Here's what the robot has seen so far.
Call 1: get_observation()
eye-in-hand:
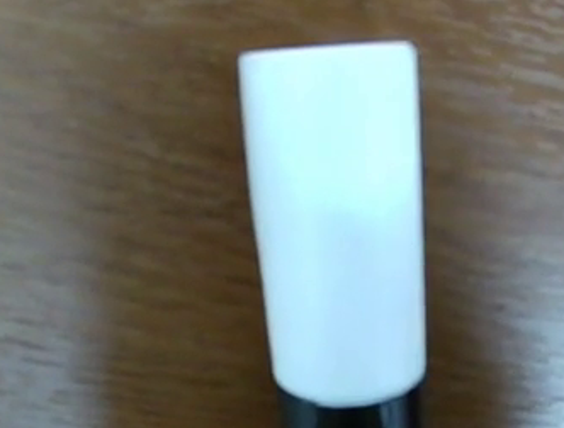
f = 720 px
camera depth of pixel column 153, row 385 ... 7.7 cm
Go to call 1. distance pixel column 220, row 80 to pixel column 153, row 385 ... 3.3 cm
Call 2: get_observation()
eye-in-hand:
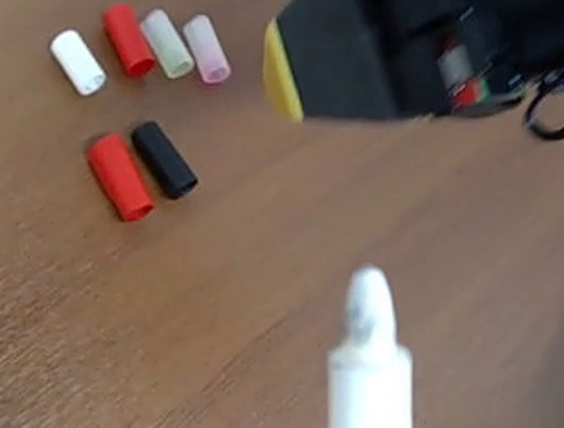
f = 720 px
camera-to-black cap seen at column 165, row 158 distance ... 33.2 cm
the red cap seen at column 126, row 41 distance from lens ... 35.2 cm
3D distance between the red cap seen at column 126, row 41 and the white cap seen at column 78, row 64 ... 3.0 cm
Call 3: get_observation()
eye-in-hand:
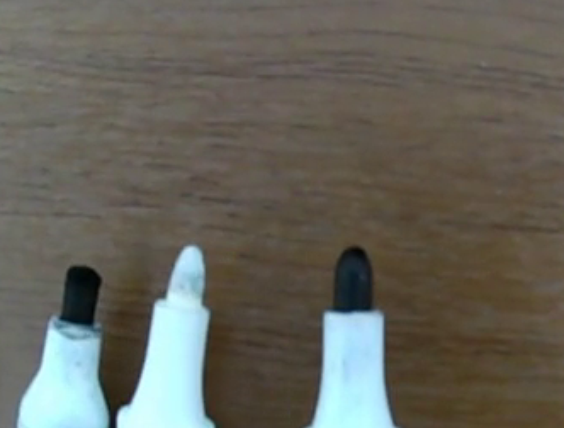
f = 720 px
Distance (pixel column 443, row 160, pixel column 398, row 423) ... 3.5 cm
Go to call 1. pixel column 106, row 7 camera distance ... 6.8 cm
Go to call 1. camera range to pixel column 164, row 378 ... 7.7 cm
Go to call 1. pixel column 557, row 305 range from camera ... 7.4 cm
